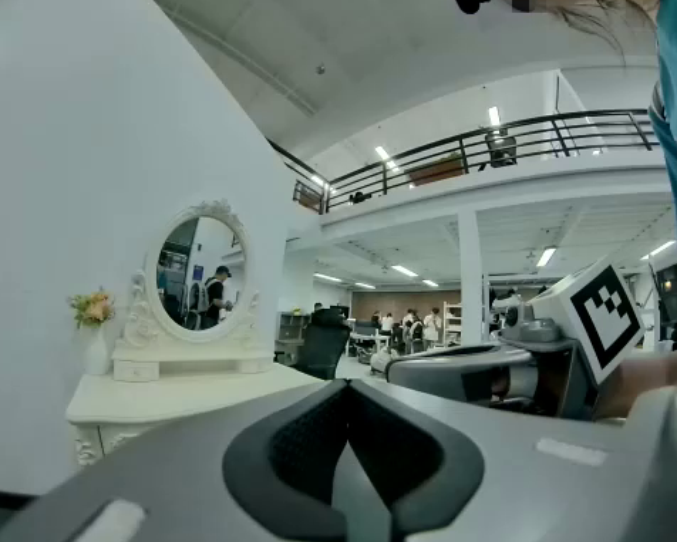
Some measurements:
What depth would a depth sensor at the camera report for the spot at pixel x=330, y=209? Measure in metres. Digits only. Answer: 3.80
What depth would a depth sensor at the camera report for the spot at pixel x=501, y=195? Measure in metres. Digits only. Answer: 1.92
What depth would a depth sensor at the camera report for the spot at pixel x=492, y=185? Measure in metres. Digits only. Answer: 1.98
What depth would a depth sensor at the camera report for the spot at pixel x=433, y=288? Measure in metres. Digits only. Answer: 5.22
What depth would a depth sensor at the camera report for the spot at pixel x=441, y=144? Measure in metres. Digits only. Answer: 2.66
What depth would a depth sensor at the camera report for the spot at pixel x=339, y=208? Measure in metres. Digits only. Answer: 3.64
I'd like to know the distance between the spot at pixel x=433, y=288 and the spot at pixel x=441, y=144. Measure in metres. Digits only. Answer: 3.56
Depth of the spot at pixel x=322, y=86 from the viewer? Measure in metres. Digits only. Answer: 3.35
